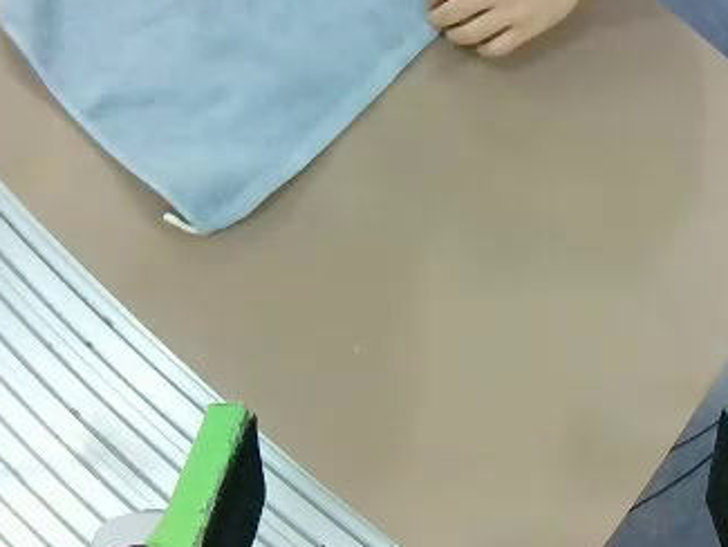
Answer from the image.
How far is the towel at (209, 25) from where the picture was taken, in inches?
Estimated at 28.7 in.
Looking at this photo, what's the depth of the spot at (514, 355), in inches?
Looks like 27.1 in.
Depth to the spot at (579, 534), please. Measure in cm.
I'd say 65.6 cm.
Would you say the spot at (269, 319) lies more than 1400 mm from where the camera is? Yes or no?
no
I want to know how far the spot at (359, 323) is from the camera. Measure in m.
The depth is 0.680 m.
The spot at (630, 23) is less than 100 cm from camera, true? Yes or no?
yes
